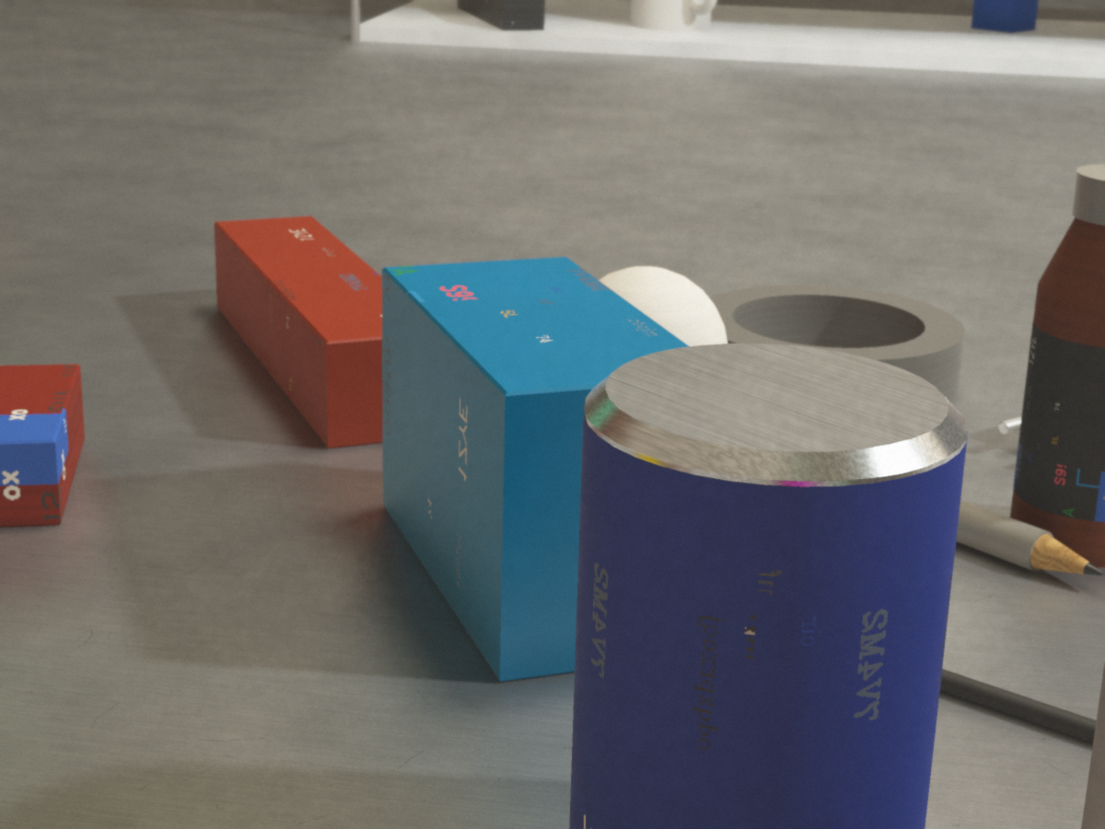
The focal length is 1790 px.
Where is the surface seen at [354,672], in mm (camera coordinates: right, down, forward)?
(-52, 68, 469)

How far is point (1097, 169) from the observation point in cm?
53.6

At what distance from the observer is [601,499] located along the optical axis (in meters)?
0.338

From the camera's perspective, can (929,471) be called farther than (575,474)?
No

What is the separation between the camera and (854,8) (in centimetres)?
200.3

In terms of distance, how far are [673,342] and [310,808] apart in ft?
0.524

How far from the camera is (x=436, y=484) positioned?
51.1 cm

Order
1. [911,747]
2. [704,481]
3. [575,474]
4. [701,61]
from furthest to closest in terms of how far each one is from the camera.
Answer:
[701,61] → [575,474] → [911,747] → [704,481]

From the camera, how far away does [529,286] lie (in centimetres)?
53.5

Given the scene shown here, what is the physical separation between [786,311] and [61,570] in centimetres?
34.1

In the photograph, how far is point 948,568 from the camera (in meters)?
0.342

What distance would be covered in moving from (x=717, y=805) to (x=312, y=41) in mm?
1374

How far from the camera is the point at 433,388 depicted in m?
0.505

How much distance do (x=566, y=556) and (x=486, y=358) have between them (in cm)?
5.5

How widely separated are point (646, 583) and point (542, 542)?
0.415 feet

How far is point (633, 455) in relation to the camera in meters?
0.326

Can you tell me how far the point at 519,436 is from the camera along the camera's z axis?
1.457 ft

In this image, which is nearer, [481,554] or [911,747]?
[911,747]

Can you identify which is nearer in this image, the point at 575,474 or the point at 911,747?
the point at 911,747

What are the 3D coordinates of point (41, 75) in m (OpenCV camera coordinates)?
(-0.398, -0.264, 1.397)

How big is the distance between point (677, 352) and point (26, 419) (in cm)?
27.2

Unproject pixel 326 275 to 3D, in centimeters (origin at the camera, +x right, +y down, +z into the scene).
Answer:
(-8.8, -5.4, 69.6)

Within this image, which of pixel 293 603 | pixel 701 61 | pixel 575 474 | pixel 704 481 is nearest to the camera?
pixel 704 481
